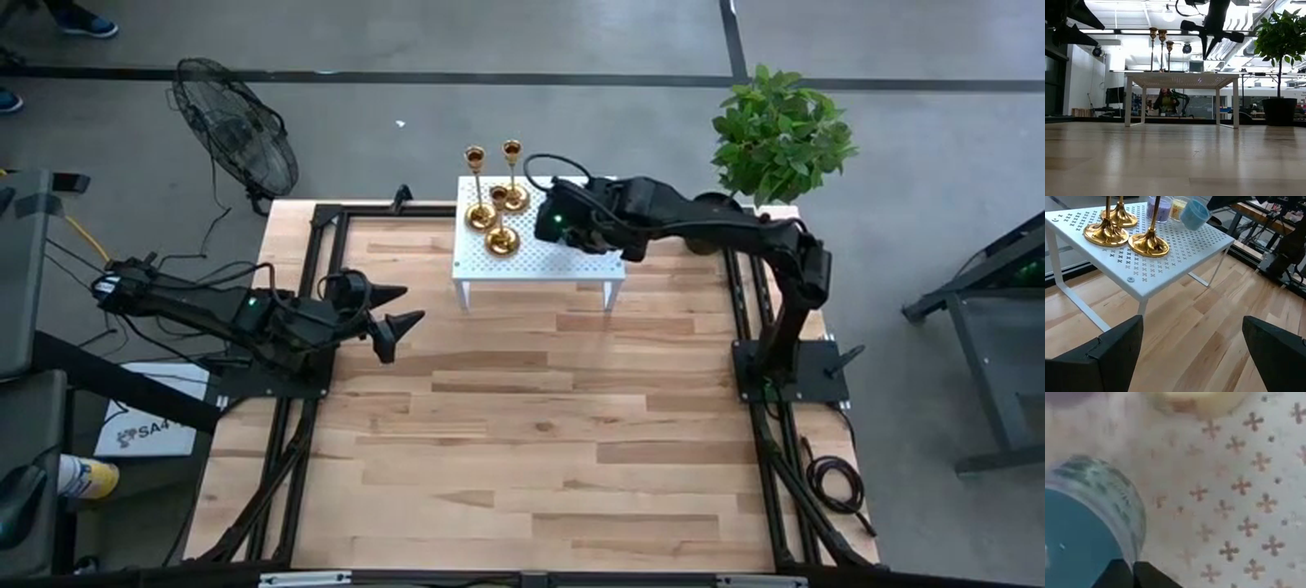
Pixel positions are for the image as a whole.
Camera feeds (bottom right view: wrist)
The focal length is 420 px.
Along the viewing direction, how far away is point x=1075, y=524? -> ~104 mm
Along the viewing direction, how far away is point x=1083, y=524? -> ~104 mm
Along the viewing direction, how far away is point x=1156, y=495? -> ~169 mm
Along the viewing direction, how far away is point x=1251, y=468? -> ~167 mm
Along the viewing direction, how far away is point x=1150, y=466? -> ~170 mm
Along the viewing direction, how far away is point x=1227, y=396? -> ~145 mm
